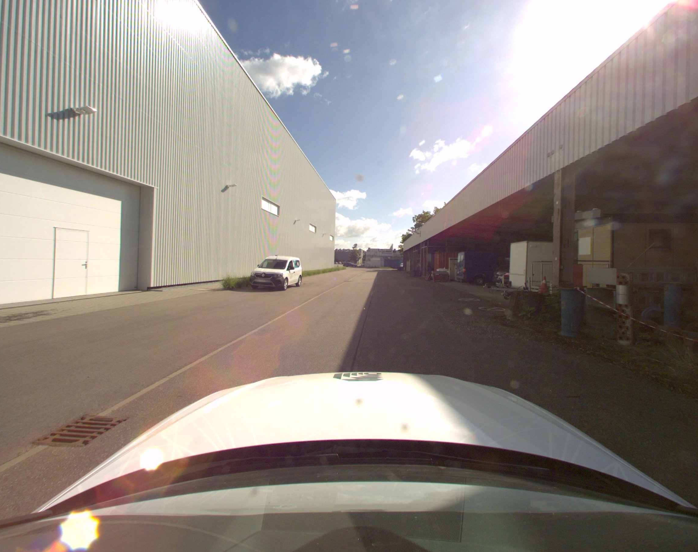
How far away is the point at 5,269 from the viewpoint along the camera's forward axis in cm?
835

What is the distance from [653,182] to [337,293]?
47.7 feet

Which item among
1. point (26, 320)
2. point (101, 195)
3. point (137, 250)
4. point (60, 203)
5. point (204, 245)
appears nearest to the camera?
point (26, 320)

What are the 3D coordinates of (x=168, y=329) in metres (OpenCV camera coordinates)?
(-4.08, 1.17, 6.77)

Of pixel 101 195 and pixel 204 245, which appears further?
pixel 204 245

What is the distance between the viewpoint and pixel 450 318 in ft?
26.3

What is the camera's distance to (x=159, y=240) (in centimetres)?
1305

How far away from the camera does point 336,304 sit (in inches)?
437

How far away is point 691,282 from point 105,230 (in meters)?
17.2

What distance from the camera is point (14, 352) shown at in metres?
4.87

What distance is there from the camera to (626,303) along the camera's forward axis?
6.12m

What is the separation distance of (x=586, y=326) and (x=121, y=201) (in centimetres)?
1597

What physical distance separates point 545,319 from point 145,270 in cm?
1465

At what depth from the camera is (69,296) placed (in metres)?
10.1

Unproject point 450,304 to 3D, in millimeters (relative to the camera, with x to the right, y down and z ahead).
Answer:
(3754, 1011, 10911)

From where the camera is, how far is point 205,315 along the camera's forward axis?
8431 mm

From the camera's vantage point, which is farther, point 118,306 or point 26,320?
point 118,306

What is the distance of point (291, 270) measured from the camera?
16.6 meters

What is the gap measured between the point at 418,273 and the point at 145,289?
87.1 ft

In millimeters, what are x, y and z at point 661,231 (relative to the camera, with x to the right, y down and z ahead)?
(8861, -1260, 8162)

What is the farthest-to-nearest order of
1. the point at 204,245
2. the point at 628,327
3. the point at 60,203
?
the point at 204,245 → the point at 60,203 → the point at 628,327

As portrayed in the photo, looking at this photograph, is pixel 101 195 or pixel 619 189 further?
pixel 619 189

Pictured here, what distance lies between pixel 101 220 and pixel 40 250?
2.27m
